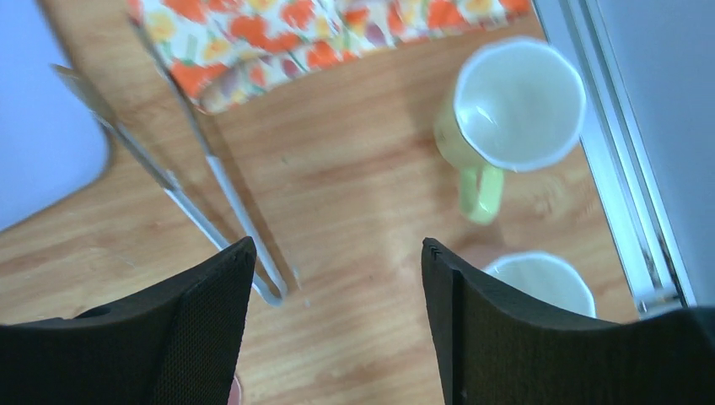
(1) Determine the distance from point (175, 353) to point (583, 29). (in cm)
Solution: 43.2 centimetres
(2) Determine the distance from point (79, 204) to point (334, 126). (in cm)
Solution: 25.9 centimetres
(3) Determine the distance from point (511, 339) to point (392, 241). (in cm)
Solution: 27.3 centimetres
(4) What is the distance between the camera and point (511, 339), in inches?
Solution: 2.6 inches
